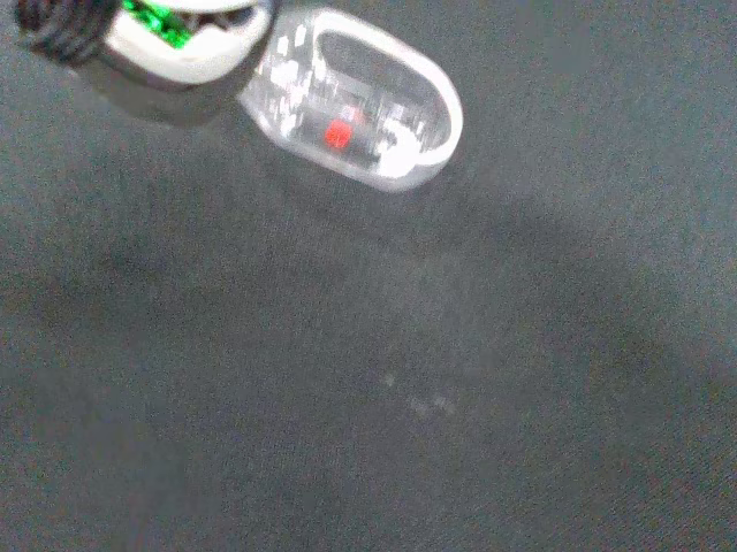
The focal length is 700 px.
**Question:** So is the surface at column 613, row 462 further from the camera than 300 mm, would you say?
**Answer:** No.

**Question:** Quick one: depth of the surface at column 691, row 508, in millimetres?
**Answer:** 170 mm.

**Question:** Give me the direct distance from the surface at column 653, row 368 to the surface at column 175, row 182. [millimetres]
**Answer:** 137 mm.

